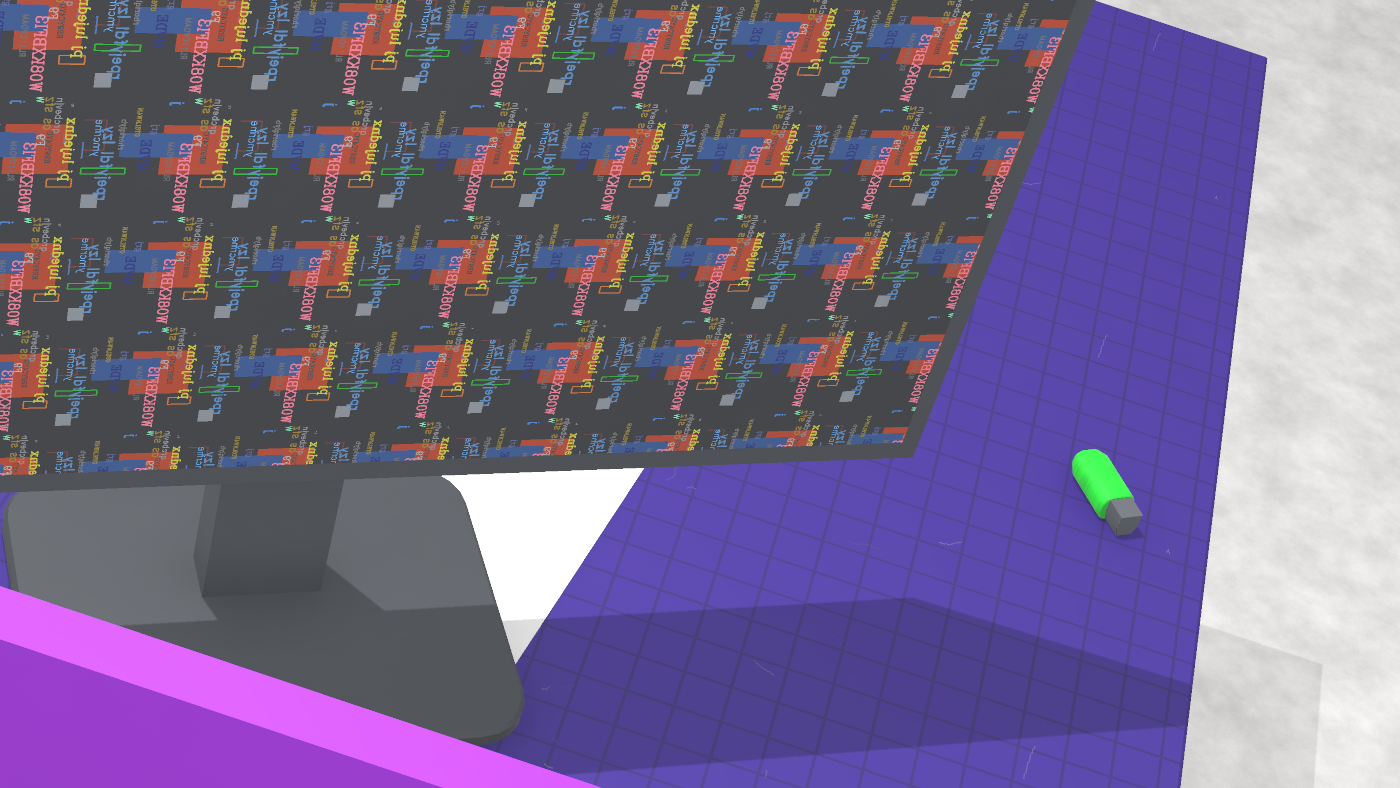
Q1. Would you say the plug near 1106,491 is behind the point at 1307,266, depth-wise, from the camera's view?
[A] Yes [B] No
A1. B

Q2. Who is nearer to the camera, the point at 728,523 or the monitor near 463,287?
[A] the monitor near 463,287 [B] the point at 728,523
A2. A

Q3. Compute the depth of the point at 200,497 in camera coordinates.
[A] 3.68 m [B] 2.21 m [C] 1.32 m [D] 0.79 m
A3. C

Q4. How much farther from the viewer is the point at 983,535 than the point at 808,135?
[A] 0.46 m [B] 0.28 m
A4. B

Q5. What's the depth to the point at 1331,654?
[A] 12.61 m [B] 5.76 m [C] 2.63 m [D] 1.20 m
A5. C

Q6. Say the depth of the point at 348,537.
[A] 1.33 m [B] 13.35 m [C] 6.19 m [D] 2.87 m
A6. A

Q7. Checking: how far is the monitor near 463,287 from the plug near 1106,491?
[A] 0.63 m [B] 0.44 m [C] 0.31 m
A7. B

